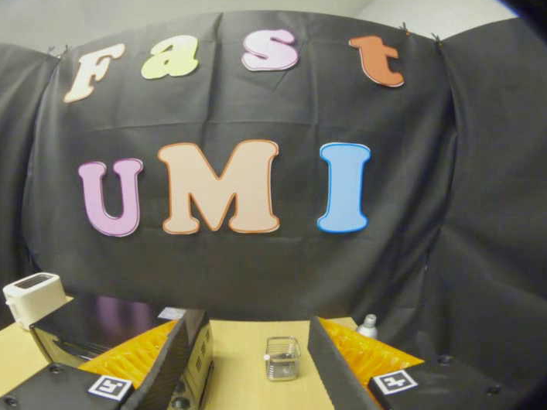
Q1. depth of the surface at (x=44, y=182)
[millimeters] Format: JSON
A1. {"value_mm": 712}

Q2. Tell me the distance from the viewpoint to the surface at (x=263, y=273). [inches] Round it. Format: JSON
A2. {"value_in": 30}

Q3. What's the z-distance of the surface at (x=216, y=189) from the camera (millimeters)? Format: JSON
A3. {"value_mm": 725}

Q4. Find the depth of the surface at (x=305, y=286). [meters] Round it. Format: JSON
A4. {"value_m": 0.77}

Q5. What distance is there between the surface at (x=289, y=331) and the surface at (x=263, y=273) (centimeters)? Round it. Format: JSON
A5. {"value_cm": 24}

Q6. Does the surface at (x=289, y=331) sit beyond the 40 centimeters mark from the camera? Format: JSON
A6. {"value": true}

